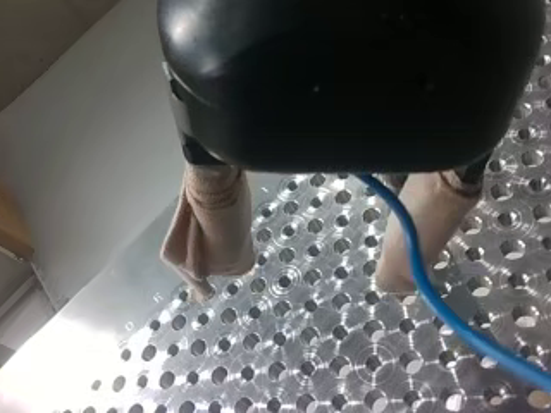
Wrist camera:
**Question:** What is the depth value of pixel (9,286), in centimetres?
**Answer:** 143.4 cm

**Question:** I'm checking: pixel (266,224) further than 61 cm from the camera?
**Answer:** No

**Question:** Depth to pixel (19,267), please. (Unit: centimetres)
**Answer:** 142.6 cm

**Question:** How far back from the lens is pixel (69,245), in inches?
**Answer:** 58.0 in

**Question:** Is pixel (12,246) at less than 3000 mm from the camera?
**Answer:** Yes

